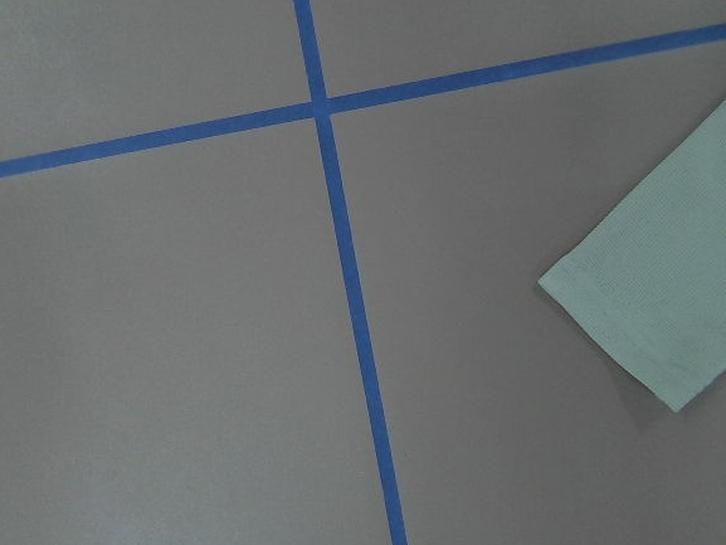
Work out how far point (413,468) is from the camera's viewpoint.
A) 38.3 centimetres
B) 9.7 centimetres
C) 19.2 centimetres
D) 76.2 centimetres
A
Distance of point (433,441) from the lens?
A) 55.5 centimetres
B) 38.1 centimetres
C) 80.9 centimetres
B
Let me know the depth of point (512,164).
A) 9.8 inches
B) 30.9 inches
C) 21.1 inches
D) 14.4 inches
D
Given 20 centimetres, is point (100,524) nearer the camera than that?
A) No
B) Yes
A
